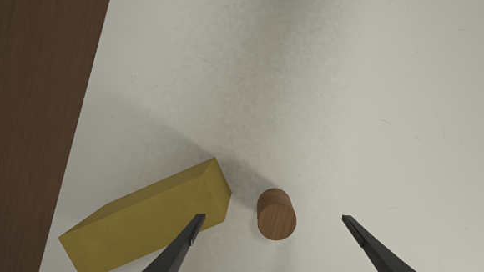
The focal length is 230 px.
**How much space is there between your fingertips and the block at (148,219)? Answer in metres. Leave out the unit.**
0.131

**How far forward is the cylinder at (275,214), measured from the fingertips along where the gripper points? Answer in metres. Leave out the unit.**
0.083

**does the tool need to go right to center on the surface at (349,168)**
Yes

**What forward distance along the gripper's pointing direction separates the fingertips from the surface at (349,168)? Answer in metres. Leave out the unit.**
0.127

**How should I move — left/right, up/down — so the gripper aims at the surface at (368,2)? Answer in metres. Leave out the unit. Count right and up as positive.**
[0.118, 0.200]

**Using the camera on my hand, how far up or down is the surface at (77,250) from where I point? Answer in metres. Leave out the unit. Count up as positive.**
-0.059

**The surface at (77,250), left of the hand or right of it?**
left

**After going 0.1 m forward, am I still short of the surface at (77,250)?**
No

